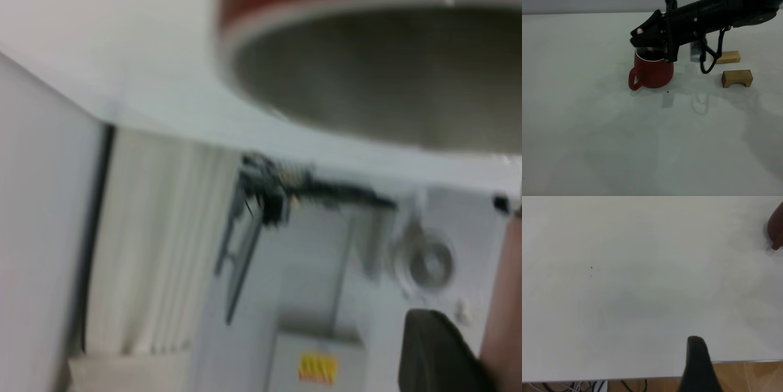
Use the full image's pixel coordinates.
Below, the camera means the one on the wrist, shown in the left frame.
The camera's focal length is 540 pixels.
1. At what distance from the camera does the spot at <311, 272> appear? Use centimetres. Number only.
299.2
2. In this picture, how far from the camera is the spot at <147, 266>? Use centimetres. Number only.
70.6
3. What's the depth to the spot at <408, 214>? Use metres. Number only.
2.667
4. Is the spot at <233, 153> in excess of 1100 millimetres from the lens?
No.
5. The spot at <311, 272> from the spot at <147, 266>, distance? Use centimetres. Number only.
235.0
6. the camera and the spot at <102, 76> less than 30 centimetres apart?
No.
